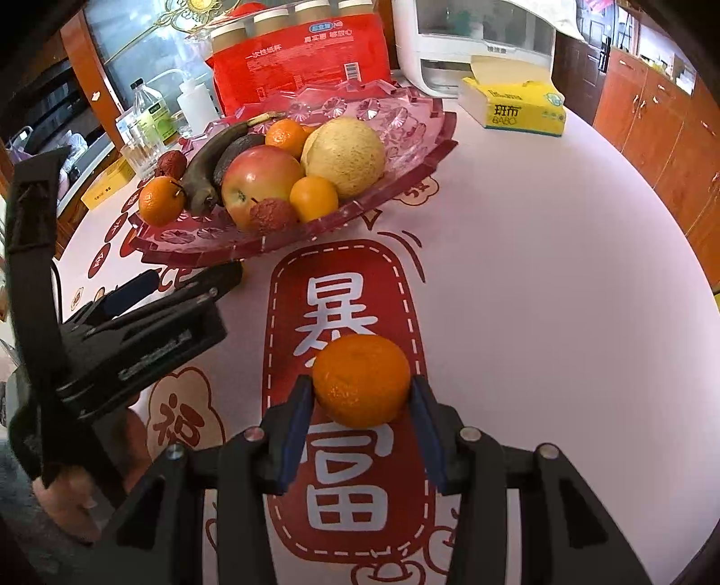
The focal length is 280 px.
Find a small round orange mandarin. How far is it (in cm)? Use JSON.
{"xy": [361, 380], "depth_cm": 10.5}
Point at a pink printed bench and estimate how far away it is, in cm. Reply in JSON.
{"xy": [562, 279], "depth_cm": 16.0}
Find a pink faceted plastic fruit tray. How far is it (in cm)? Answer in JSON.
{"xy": [405, 149], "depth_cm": 18.9}
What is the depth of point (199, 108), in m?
0.344
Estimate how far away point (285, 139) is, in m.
0.185
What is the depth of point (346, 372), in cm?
10.7
